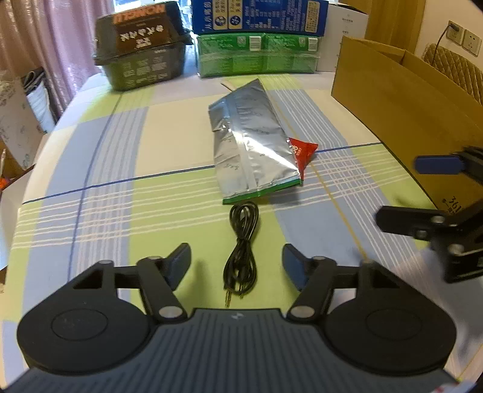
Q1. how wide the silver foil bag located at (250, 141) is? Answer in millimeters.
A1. The span of the silver foil bag located at (250, 141) from edge to edge is 78 millimeters.

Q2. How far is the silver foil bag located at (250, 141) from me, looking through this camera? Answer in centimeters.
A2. The range from the camera to the silver foil bag located at (250, 141) is 22.5 centimeters.

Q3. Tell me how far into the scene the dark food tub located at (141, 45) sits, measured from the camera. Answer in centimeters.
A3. The camera sees the dark food tub located at (141, 45) at a depth of 32.0 centimeters.

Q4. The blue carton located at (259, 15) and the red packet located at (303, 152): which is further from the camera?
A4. Of the blue carton located at (259, 15) and the red packet located at (303, 152), the one sitting further away is the blue carton.

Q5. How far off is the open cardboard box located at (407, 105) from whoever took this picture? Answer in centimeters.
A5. In this image, the depth of the open cardboard box located at (407, 105) is roughly 22.7 centimeters.

